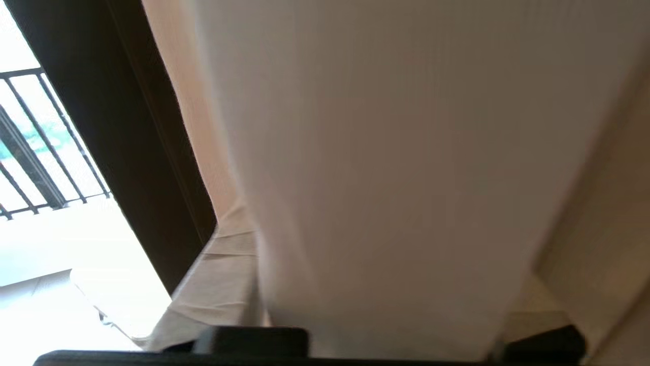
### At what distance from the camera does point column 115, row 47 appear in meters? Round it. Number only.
0.24

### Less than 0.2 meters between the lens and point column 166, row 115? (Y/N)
N.

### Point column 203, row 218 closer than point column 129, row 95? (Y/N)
N.

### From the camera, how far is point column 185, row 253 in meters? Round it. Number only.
0.37

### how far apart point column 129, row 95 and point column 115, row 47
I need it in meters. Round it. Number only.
0.04

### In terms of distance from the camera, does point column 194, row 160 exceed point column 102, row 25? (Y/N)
Y.

